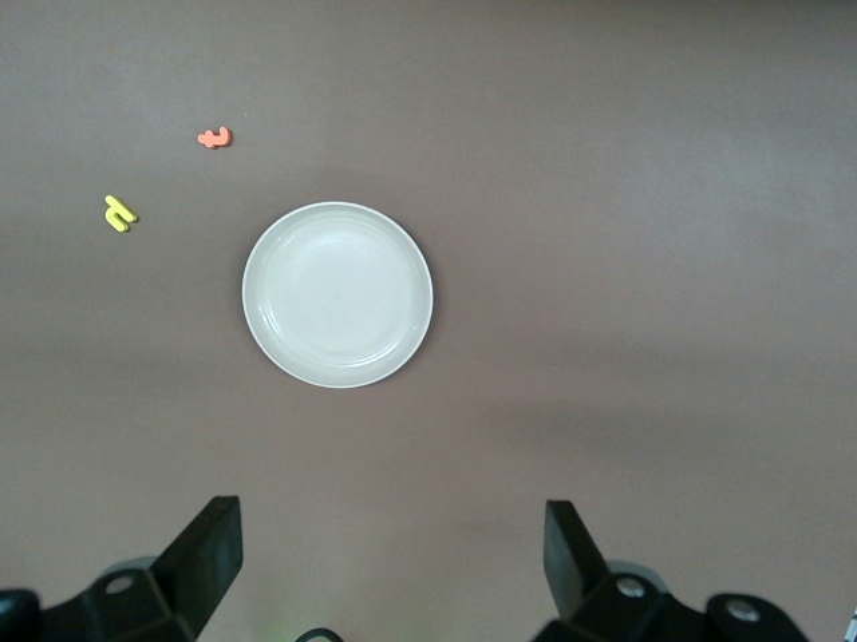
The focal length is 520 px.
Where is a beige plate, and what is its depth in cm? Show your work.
Pixel: (336, 294)
Opposite edges: (241, 295), (433, 295)
Size in the image = 433 - 241 = 192 px
Physical size ≈ 20.1 cm
Depth = focal length × physical size / size in the image = 520 × 20.1 / 192 = 54.4 cm
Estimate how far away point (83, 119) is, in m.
0.522
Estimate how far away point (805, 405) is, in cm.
60.4
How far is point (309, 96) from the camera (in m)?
0.521
